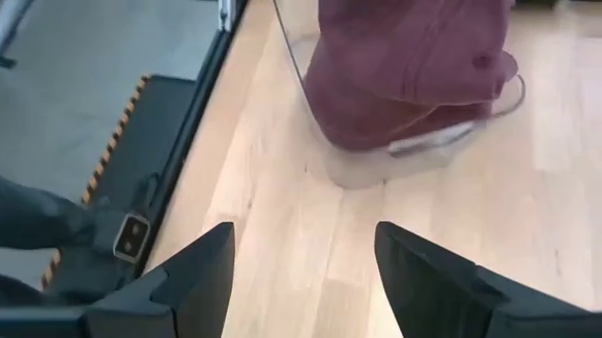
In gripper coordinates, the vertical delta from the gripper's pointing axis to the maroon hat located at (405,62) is 56 mm up.
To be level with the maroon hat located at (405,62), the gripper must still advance 184 mm.
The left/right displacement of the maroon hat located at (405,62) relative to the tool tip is 96 mm to the right.
